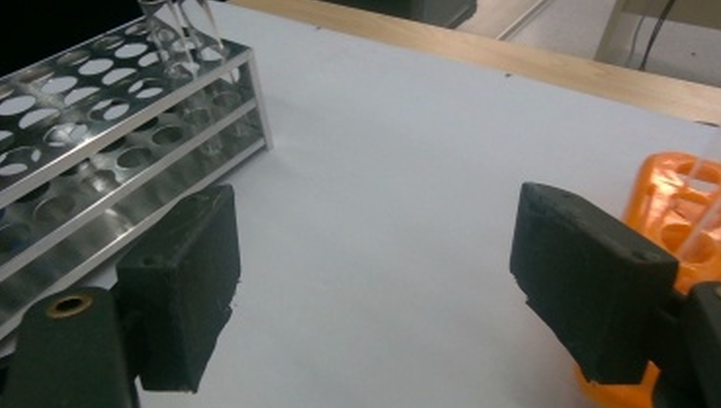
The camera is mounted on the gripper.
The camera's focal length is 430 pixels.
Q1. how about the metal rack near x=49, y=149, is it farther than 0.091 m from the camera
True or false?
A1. True

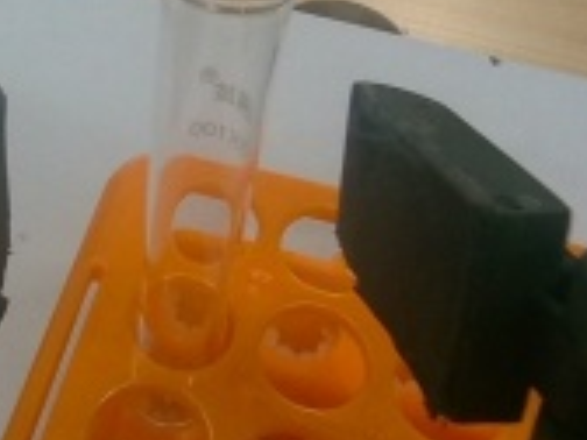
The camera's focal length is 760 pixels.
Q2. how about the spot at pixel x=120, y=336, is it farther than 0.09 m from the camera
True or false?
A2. True

